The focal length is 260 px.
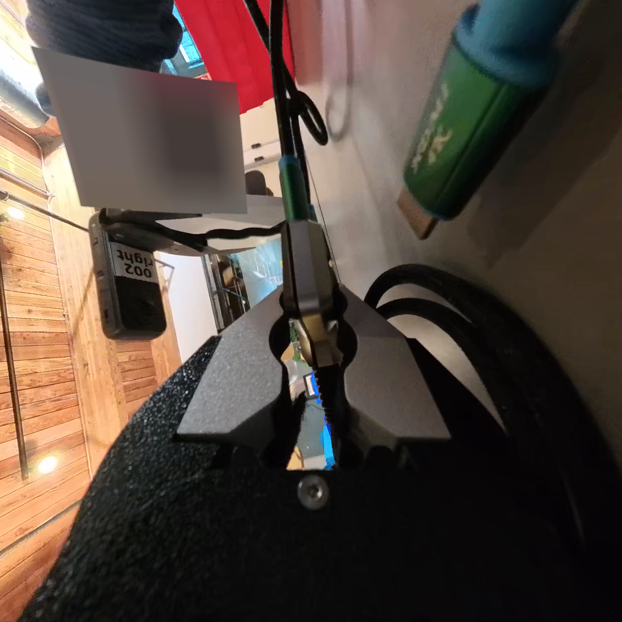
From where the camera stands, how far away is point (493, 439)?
0.063 meters

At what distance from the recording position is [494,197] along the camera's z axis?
0.203 feet

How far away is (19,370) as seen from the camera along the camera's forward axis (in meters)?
2.279

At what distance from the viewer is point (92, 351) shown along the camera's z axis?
2770mm

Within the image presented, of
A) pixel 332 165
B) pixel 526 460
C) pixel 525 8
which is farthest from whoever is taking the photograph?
pixel 332 165

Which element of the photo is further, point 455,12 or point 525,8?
point 455,12

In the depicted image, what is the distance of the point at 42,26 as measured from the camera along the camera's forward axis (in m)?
0.164

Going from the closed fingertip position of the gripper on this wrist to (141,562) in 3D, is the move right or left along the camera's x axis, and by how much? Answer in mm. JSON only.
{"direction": "left", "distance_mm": 27}

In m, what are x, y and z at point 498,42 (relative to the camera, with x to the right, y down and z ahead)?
(0.028, -0.040, 0.039)

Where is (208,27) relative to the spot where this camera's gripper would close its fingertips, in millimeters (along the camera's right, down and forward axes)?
(-103, -269, 109)

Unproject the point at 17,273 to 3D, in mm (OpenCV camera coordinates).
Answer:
(-2768, -350, 2463)

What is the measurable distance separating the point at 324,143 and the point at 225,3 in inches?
6.88

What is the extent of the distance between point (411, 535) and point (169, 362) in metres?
4.536

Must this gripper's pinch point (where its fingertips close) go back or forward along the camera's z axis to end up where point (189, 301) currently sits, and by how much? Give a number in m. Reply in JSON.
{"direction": "forward", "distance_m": 3.981}

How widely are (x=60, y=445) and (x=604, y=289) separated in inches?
142.15

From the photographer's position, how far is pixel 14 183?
2655mm

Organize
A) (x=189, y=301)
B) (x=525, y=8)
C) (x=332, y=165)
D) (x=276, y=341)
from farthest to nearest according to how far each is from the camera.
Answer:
1. (x=189, y=301)
2. (x=332, y=165)
3. (x=276, y=341)
4. (x=525, y=8)

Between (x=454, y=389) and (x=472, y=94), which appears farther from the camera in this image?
(x=454, y=389)

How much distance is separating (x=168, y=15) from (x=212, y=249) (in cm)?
17.9

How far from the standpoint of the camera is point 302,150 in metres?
0.176

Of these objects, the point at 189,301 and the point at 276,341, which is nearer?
the point at 276,341

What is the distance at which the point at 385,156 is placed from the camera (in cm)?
12.2

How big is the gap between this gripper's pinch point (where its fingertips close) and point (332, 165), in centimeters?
17.1

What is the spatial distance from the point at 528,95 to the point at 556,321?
1.65 inches

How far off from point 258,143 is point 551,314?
511.2cm

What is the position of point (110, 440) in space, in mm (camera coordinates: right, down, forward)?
(-2045, 1327, 2668)

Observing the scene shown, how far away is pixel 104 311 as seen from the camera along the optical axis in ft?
0.661
